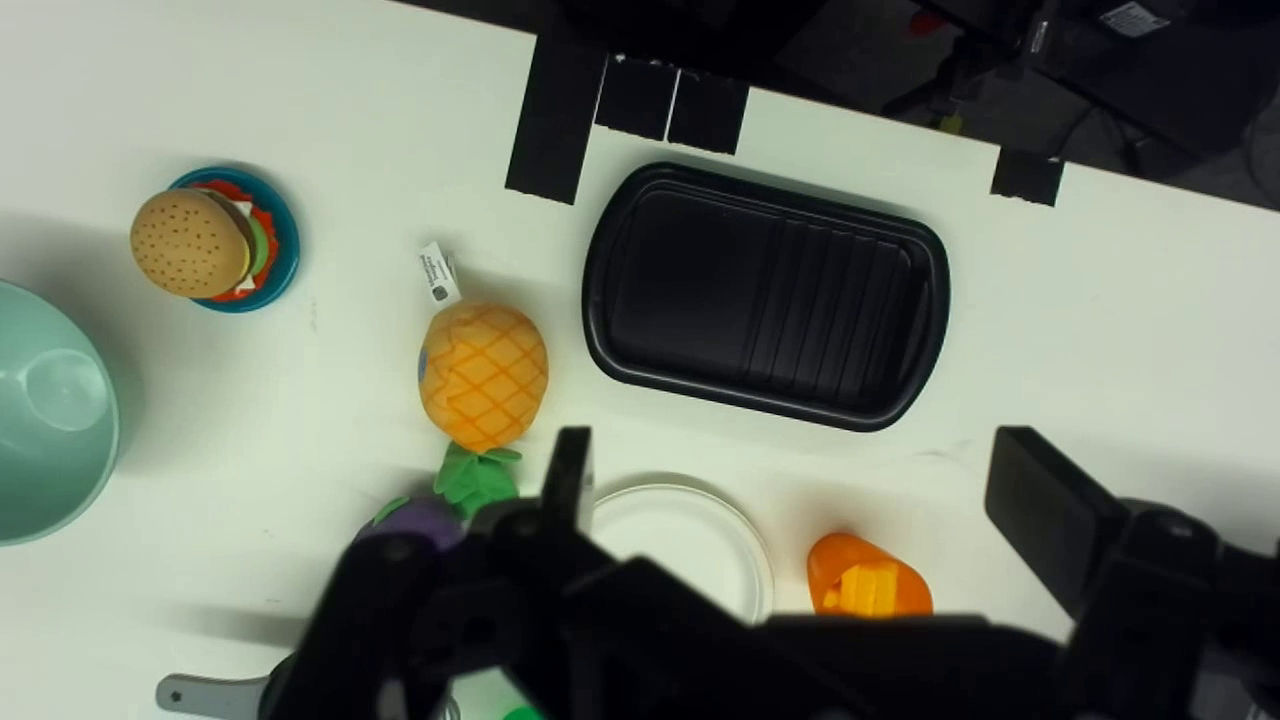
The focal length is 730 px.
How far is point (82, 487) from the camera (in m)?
0.473
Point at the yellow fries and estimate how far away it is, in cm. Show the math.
Pixel: (869, 590)
Edge pixels: (806, 575), (920, 575)
Size in the image = 920 - 806 = 114 px
Physical size ≈ 7.9 cm
Depth = focal length * physical size / size in the image = 730 * 7.9 / 114 = 50.6 cm
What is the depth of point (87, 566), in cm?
54.8
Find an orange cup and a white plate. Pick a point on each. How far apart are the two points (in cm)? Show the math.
Orange cup: pixel (834, 556), depth ≈ 53.2 cm
White plate: pixel (690, 536), depth ≈ 56.3 cm
Gap in the image plane ≈ 10.2 cm
Depth gap = 56.3 - 53.2 = 3.1 cm
Distance = sqrt(gap in the image plane^2 + depth gap^2) = sqrt(10.2^2 + 3.1^2) = 10.7 cm
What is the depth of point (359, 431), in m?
0.540
